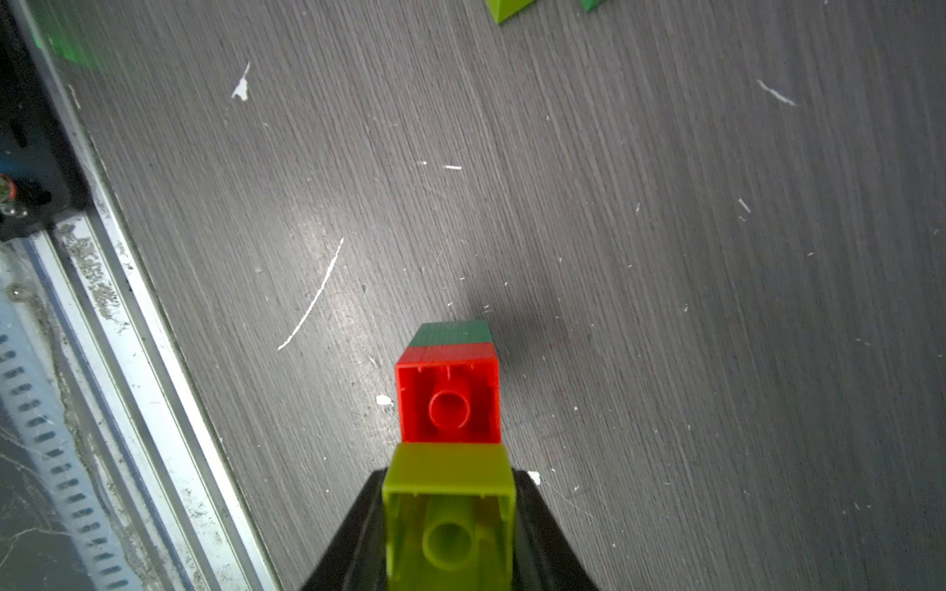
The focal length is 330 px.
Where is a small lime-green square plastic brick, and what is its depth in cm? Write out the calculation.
Location: (448, 489)
Endpoints: (385, 516), (513, 516)
Apparent size = 513 − 385 = 128 px
Actual size ≈ 3.0 cm
Distance = focal length × actual size ÷ apparent size = 330 × 3.0 ÷ 128 = 7.7 cm
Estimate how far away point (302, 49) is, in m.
0.18
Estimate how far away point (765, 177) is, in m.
0.18
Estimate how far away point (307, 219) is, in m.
0.20
